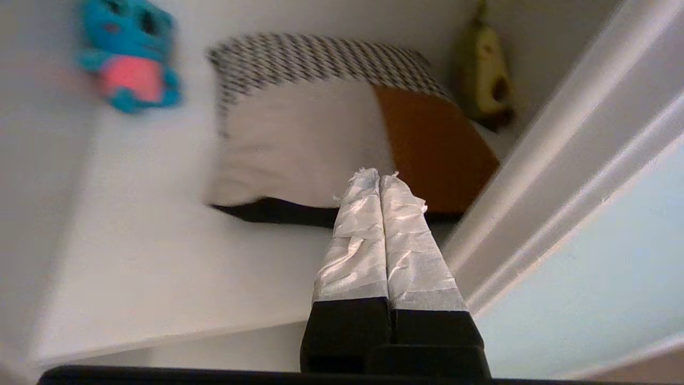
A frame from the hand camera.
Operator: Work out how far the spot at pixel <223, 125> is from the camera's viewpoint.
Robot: approx. 0.589 m
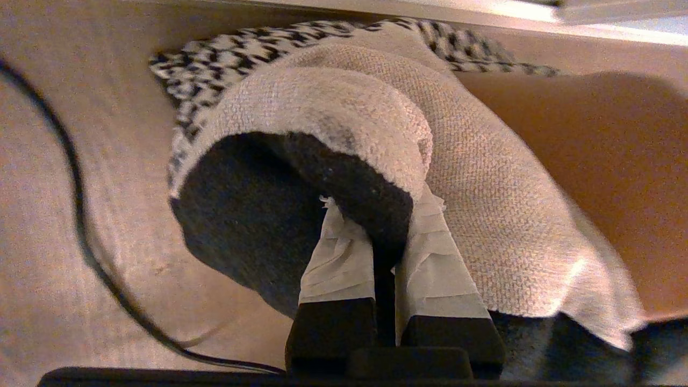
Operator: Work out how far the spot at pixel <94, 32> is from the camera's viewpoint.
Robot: approx. 0.343 m
